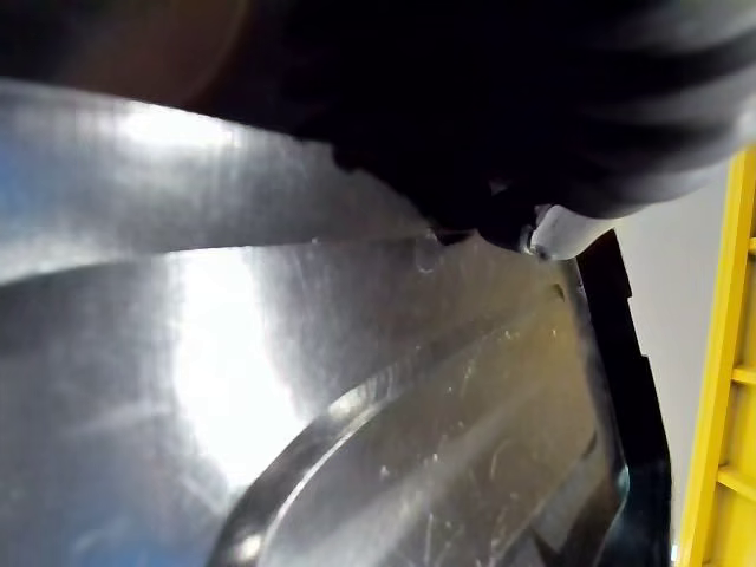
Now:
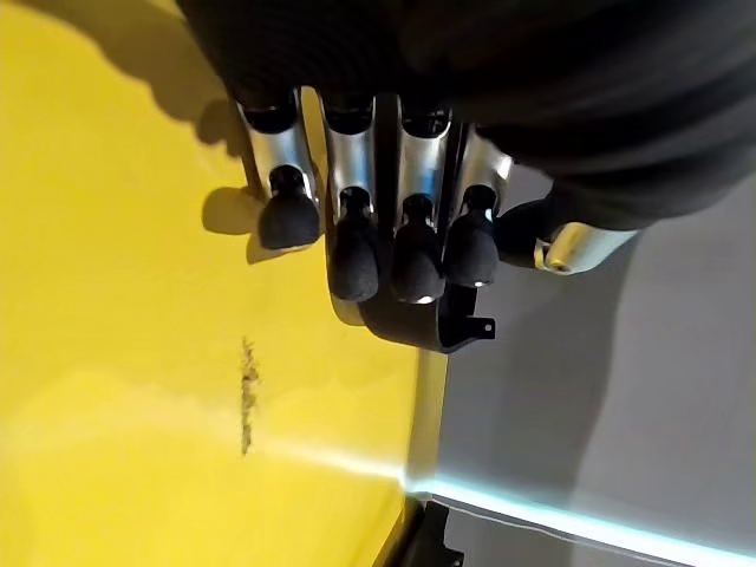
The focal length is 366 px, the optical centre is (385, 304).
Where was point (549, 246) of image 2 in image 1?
on the gripper
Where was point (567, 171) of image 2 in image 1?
on the gripper
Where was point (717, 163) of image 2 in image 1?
on the gripper
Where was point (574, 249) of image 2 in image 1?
on the gripper
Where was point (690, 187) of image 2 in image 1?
on the gripper
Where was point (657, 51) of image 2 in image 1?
on the gripper
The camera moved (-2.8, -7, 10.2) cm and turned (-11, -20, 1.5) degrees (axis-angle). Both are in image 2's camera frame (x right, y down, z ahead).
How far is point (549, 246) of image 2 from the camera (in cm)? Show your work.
Same point in image 1: it moves with the camera, so can't triangulate
Depth ≈ 10.9 cm
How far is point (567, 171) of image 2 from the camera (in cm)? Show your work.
Same point in image 1: it moves with the camera, so can't triangulate
Depth ≈ 6.3 cm
